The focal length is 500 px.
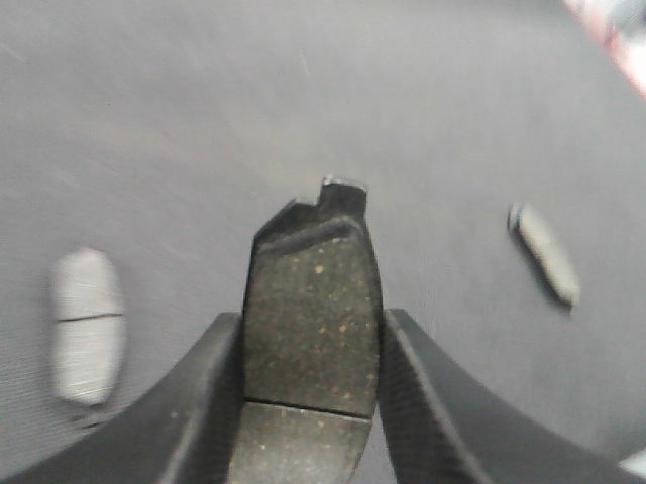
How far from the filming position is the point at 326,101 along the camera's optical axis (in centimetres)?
53.9

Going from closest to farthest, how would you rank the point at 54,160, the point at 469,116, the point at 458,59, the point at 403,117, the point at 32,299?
the point at 32,299
the point at 54,160
the point at 403,117
the point at 469,116
the point at 458,59

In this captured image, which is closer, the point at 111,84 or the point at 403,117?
the point at 111,84

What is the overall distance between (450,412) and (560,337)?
1.500ft

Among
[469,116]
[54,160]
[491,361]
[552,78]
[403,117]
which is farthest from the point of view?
[552,78]

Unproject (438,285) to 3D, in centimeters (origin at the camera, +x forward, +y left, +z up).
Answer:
(45.2, -11.4, -6.0)

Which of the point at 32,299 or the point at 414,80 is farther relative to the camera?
the point at 414,80

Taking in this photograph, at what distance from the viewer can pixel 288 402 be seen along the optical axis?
11.0 cm

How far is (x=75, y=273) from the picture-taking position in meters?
0.34

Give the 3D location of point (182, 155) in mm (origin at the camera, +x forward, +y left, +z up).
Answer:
(435, 114, 56)

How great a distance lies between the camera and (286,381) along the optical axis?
0.11 metres

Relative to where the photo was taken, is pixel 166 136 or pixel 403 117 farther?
pixel 403 117

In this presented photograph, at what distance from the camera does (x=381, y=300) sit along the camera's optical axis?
0.12 metres

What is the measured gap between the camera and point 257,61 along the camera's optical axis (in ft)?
1.76

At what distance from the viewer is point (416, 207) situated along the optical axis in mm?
498

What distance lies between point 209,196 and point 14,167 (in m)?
0.15

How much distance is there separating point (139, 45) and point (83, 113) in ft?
0.35

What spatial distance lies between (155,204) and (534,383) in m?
0.35

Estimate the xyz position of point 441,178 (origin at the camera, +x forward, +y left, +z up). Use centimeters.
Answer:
(53.4, -13.8, 4.4)

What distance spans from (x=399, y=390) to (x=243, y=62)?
1.587ft

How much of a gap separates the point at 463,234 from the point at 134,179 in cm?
31.4

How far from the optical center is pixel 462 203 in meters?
0.52

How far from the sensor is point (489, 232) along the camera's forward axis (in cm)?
51.4
